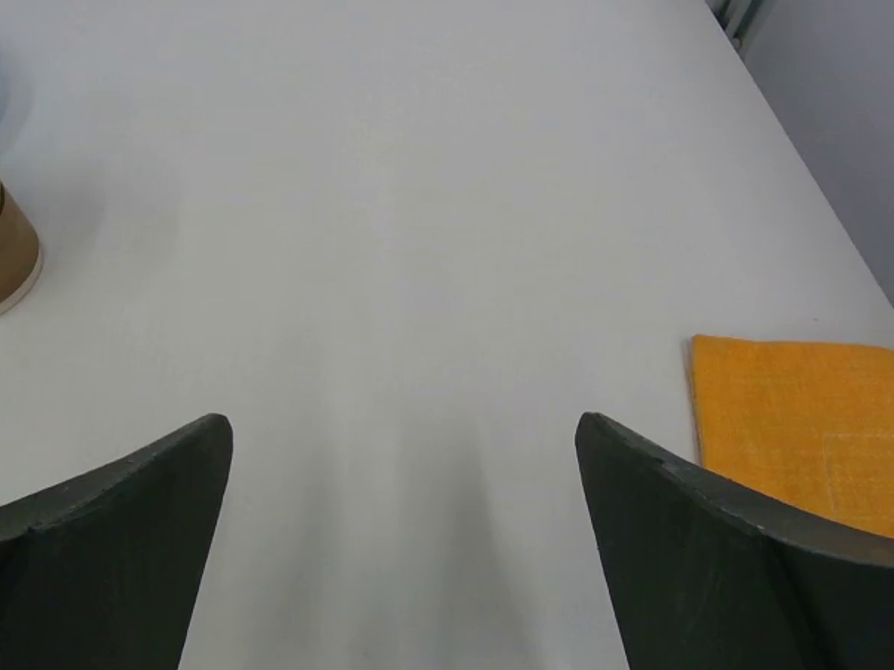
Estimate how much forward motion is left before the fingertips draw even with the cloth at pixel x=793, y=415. 2.2 inches
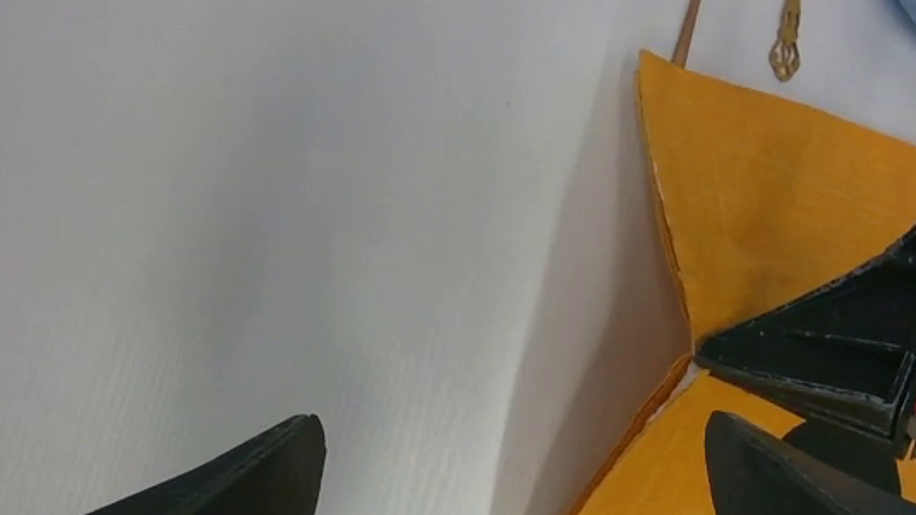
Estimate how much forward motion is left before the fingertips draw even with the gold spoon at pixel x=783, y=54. 12.0 inches
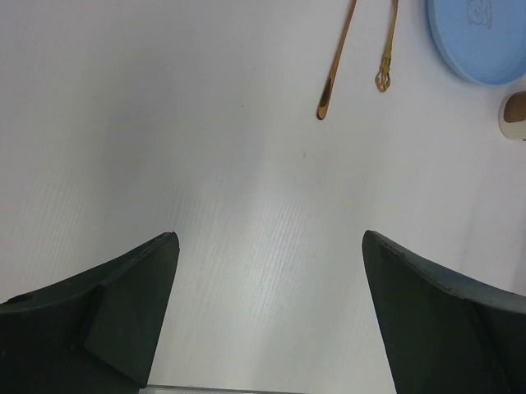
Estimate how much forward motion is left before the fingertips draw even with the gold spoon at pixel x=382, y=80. 10.7 inches
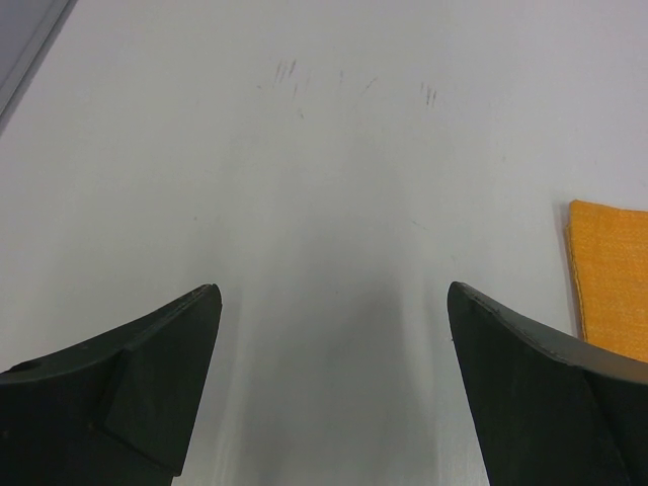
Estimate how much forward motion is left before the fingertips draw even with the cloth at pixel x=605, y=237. 1.9 inches
